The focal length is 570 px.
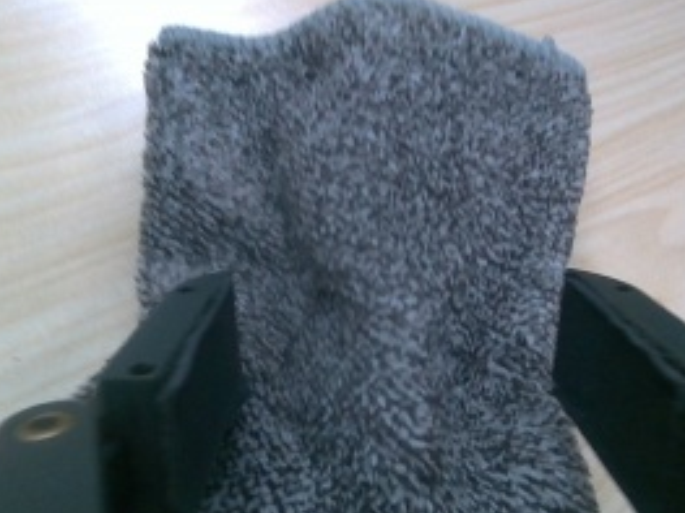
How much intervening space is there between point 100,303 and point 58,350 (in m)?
0.01

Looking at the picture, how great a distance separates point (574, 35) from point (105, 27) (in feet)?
0.59

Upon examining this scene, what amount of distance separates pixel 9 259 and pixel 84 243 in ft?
0.06

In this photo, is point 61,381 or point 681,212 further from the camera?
point 681,212

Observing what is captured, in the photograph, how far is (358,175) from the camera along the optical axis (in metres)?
0.11

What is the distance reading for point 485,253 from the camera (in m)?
0.11

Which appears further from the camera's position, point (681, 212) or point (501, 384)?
point (681, 212)

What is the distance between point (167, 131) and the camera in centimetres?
12.0

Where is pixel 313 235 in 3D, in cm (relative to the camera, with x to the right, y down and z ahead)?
(-0.5, -0.4, 10.3)

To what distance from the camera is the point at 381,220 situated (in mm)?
103

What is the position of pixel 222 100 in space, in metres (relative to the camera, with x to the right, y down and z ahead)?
(-0.027, -0.035, 0.129)

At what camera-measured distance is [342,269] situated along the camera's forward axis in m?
0.10

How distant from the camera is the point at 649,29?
24.3cm

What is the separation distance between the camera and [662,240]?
0.567ft

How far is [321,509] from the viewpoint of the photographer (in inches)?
3.26

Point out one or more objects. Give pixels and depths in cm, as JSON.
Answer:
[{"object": "grey cloth", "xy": [376, 290], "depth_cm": 9.7}]

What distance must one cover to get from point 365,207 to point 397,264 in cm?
1.2

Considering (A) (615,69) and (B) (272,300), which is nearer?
(B) (272,300)
